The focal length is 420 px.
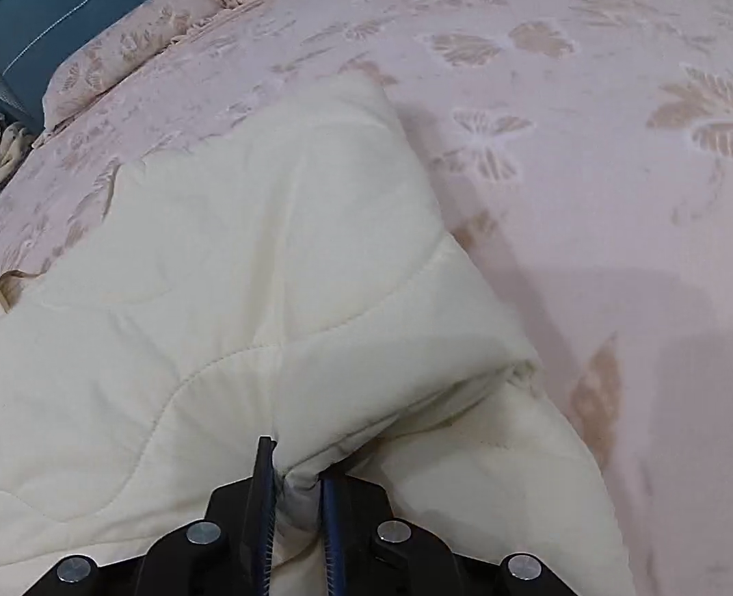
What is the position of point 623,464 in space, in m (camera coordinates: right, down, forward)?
(0.076, 0.043, 0.098)

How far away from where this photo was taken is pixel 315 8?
0.562 m

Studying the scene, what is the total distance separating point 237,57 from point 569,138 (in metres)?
0.491

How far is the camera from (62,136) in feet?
2.748

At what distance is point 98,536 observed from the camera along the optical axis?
0.109 metres

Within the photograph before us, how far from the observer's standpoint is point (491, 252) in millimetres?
159

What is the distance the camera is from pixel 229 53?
1.805ft

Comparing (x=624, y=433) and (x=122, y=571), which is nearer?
(x=122, y=571)

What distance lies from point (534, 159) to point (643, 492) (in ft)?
0.492

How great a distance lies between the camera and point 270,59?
0.432 metres

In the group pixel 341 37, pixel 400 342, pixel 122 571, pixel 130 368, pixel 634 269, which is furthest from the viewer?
pixel 341 37

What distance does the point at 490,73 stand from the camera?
251 mm

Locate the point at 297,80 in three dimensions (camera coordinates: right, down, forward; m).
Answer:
(-0.056, -0.201, 0.350)

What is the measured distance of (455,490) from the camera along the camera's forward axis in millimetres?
96

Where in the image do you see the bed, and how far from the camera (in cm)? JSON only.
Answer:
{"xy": [639, 160], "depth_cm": 16.5}

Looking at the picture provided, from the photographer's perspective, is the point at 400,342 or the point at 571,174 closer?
the point at 400,342

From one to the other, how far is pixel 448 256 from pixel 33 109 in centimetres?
179.4

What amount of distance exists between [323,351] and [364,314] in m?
0.014
